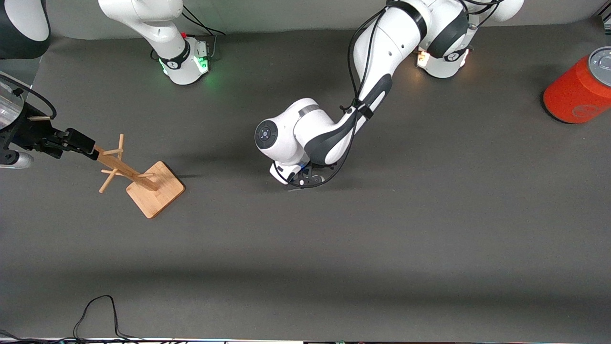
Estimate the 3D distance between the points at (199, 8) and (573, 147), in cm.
149.3
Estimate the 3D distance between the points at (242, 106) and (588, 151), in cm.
125.9
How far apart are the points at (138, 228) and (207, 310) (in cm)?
37.0
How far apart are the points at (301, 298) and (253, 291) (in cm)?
15.3
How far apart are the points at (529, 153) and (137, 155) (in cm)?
142.2
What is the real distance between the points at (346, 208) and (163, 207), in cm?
63.2
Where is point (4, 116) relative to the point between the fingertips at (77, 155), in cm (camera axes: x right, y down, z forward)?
2.1, -5.5, -18.9
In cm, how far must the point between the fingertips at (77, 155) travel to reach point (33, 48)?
28.4
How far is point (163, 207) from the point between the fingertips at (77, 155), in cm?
41.4
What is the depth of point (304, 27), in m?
1.327
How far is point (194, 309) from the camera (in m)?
0.968
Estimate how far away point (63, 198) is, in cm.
112.1
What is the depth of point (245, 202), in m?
1.084
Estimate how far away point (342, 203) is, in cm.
107.0
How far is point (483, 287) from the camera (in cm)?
95.4
